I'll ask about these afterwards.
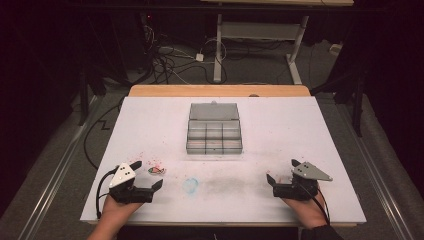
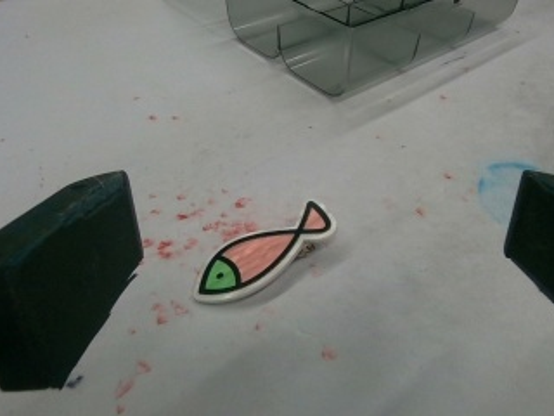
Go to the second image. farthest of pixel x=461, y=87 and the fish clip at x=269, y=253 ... Pixel x=461, y=87.
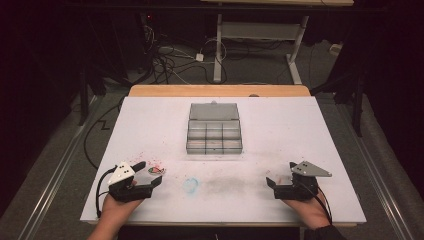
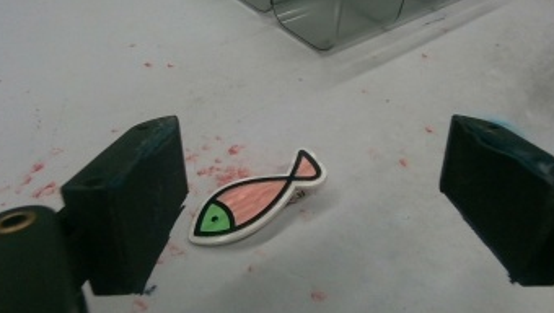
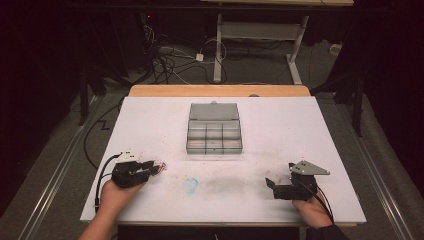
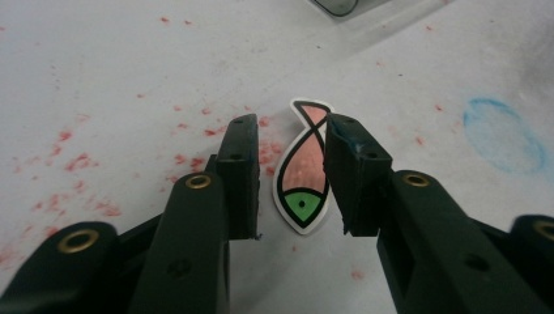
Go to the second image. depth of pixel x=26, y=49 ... 10 inches.
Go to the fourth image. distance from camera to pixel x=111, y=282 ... 3 inches.
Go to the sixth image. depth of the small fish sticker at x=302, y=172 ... 5 inches.
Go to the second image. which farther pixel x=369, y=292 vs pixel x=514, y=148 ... Pixel x=514, y=148.
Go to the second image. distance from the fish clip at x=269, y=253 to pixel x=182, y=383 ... 2 inches.
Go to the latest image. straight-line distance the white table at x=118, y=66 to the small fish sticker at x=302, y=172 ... 4 inches.
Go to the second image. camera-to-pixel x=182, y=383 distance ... 5 inches.
